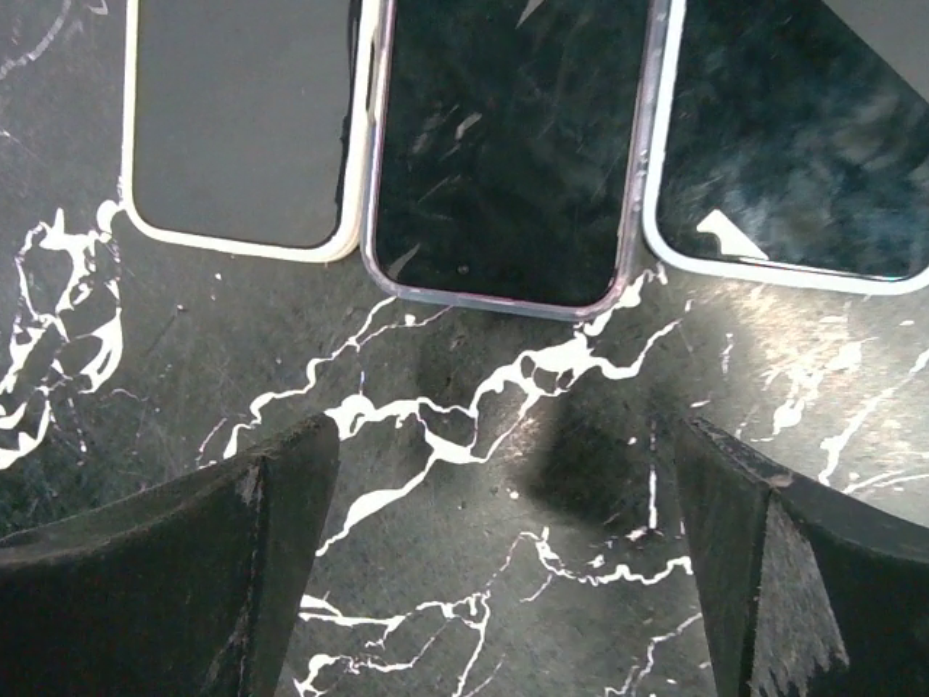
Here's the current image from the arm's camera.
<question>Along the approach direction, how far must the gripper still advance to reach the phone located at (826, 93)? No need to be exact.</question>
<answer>6 cm</answer>
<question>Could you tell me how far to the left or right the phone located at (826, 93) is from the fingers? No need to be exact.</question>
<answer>Right 8 cm</answer>
